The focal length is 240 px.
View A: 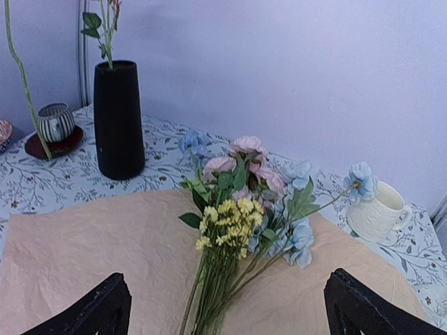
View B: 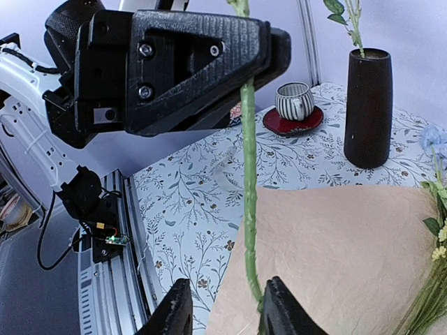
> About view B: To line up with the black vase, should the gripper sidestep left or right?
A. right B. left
A. right
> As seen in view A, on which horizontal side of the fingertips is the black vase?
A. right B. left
B. left
